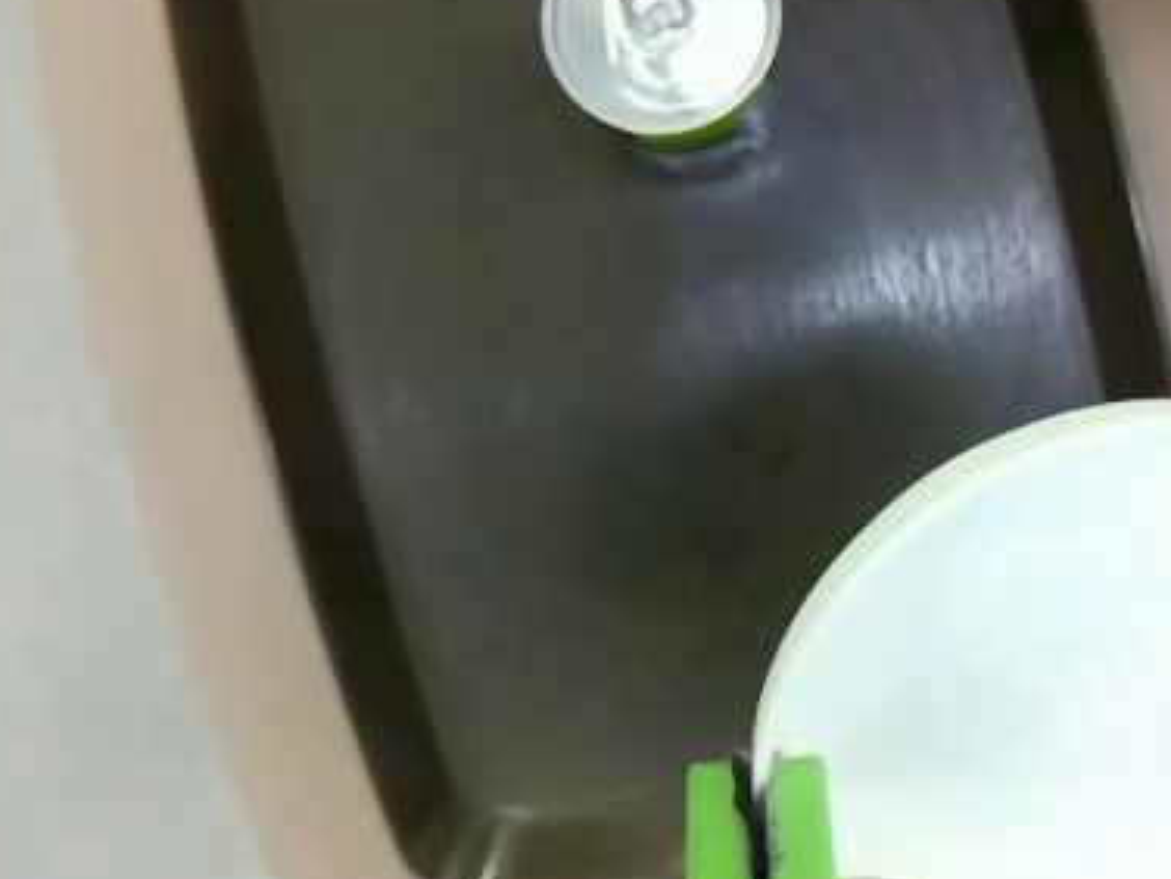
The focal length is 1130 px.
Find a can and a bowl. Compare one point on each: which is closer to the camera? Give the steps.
Can: pixel (661, 23), depth ≈ 23.3 cm
Bowl: pixel (1113, 671), depth ≈ 15.0 cm
Comparison: 15.0 < 23.3
Answer: bowl
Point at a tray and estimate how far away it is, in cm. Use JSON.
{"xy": [493, 472], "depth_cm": 36.2}
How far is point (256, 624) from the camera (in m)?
0.38
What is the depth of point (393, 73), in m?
0.35
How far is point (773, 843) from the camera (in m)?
0.12
